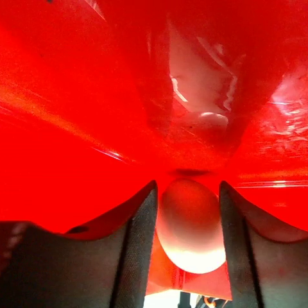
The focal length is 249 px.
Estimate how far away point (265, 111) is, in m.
0.103
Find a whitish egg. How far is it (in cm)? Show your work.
Position in the image: (190, 231)
Edges: (183, 180), (194, 272)
Apparent span = √((194 - 183)² + (272 - 180)²) = 93 px
Actual span ≈ 5.5 cm
Depth = focal length × actual span / apparent span = 249 × 5.5 / 93 = 14.7 cm
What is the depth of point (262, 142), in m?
0.127
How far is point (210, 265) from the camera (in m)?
0.140
